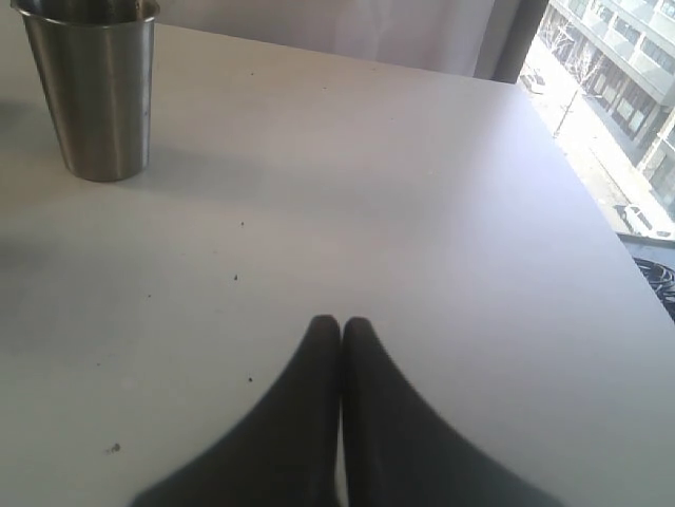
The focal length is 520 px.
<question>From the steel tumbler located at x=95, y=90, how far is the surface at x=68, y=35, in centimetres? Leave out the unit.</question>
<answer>3.9</answer>
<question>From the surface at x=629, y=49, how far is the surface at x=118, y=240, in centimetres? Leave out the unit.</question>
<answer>209.6</answer>
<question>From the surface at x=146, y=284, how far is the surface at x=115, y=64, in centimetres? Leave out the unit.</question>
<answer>14.5</answer>
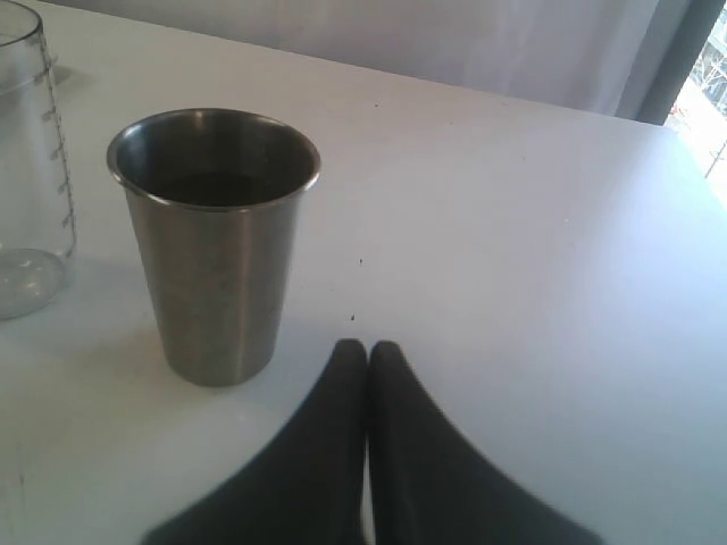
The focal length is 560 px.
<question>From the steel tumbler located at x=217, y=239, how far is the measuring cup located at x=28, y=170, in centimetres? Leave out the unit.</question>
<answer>12.6</answer>
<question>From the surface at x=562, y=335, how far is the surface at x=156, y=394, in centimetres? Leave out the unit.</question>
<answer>24.7</answer>
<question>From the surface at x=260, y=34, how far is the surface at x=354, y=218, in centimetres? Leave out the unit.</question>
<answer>41.1</answer>
